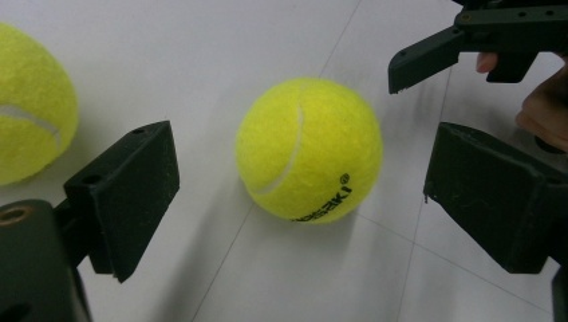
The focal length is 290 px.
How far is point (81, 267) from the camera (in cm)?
12.5
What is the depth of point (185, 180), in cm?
15.3
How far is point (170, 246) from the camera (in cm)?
13.8
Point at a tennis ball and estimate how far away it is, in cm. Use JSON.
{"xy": [308, 149], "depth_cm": 10.7}
